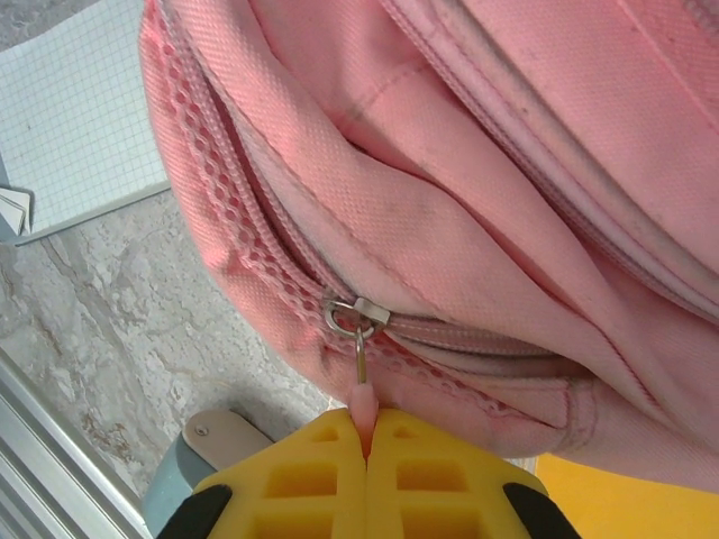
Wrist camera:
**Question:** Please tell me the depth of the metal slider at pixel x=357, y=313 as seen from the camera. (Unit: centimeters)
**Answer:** ~8.7 cm

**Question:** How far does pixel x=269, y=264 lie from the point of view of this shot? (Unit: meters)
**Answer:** ~0.090 m

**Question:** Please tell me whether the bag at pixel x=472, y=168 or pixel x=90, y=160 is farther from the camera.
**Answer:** pixel x=90, y=160

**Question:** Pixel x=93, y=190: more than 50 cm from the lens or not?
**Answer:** no

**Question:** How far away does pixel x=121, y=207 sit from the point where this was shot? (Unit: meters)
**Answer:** ~0.225 m

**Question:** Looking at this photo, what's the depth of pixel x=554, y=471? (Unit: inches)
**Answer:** ~6.4 in

